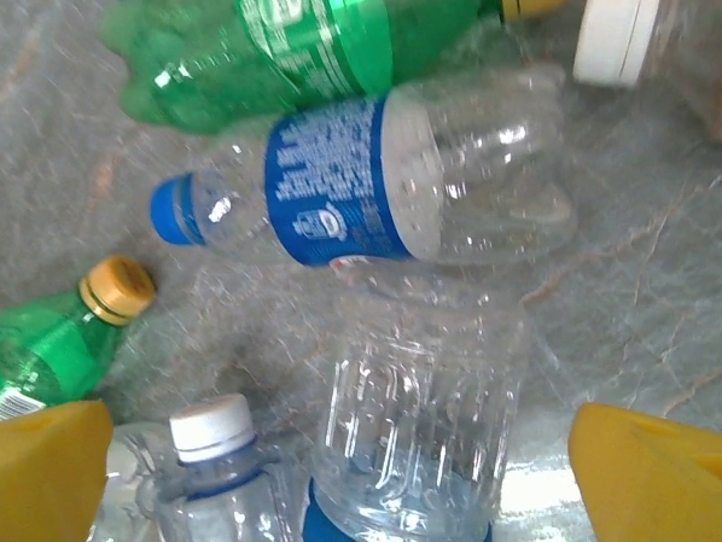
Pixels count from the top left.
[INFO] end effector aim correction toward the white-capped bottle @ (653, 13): 8 cm right and 7 cm up.
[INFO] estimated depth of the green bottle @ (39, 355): 22 cm.
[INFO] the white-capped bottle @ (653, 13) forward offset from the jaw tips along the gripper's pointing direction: 6 cm.
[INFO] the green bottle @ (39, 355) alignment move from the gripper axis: 14 cm left and 7 cm down.
